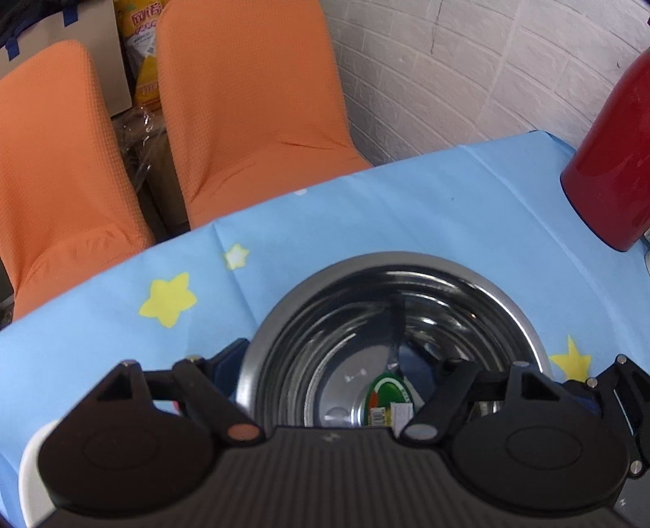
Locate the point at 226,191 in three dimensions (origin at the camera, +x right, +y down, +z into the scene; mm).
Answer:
(-220, -159, 572)

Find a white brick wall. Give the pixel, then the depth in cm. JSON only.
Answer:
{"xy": [467, 72], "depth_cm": 44.5}

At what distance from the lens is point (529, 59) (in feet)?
1.056

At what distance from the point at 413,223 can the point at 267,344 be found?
0.152 m

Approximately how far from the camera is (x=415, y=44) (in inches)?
19.92

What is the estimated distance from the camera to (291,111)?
23.17 inches

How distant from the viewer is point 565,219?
0.256 metres

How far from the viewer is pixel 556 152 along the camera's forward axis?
0.339m

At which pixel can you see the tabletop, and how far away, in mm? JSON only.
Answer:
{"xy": [406, 211], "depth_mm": 230}

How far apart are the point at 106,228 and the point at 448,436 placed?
653 millimetres

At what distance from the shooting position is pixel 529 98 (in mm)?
366

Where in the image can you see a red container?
[609,162]

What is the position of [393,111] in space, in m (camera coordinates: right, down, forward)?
(0.146, -0.400, 0.680)

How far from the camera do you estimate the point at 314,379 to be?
0.142 m

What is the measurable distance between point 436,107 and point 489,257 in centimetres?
49.2

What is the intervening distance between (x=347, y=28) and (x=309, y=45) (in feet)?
0.848

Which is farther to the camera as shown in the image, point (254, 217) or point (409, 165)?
point (409, 165)

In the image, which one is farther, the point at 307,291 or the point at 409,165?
the point at 409,165

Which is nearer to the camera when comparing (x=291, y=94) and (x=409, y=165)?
(x=409, y=165)

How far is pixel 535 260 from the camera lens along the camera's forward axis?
0.218 m
